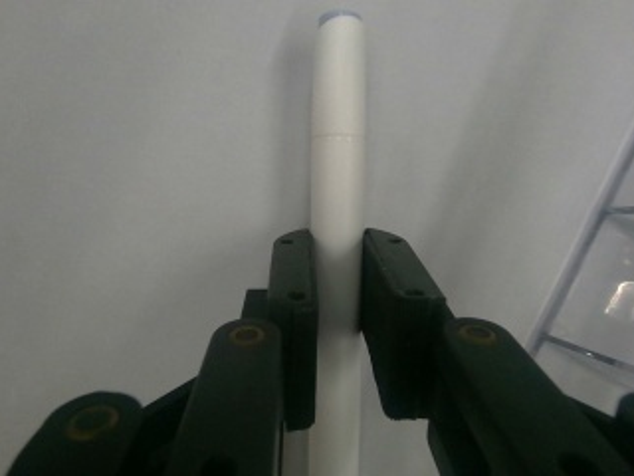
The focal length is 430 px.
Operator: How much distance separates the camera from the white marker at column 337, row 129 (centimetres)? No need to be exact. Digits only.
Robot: 9
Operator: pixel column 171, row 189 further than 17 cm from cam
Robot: no
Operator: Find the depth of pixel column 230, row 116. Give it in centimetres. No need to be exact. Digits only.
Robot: 11
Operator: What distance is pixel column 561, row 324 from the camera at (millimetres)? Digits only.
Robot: 134
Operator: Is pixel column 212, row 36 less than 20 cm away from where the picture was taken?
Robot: yes
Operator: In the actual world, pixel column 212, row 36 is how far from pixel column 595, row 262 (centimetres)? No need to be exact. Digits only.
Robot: 13
